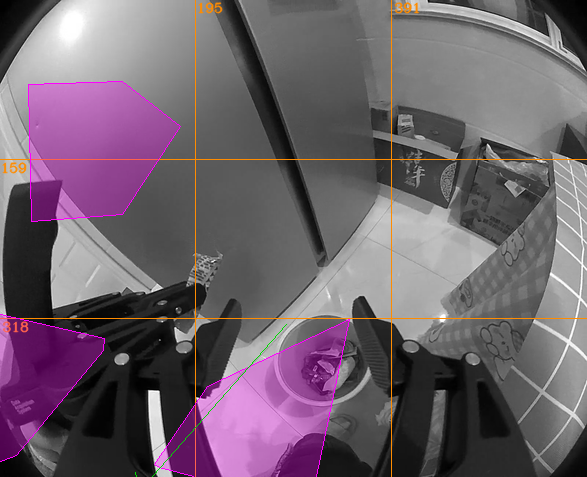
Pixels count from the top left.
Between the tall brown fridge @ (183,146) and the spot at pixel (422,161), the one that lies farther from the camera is the spot at pixel (422,161).
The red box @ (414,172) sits 38.0 in from the camera.
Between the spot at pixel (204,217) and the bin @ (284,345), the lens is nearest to the spot at pixel (204,217).
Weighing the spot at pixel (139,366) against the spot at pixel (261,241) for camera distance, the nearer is the spot at pixel (139,366).
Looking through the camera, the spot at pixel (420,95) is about 31.7 in away.
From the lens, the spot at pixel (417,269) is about 32.8 in away.
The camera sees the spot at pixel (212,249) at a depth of 19.6 in.
